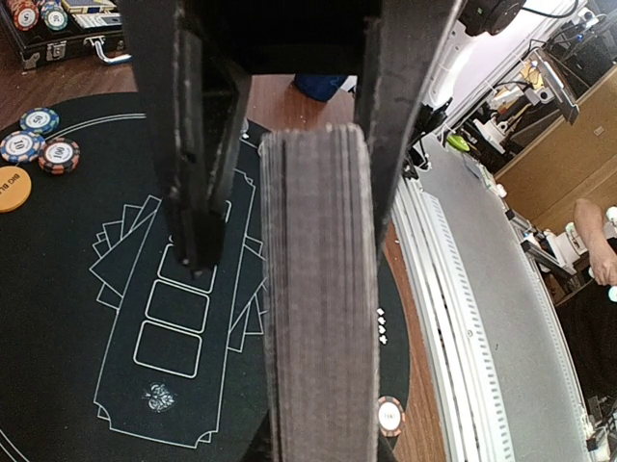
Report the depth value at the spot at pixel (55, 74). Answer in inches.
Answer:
10.6 inches
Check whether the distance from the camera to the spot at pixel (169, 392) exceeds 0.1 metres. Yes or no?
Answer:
Yes
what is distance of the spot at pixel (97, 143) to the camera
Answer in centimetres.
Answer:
26.1 centimetres
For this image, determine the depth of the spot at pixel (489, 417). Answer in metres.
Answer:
0.340 metres
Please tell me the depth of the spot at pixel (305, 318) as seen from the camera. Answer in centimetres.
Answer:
5.1 centimetres
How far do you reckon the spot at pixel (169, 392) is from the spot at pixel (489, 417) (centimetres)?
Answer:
37.9 centimetres
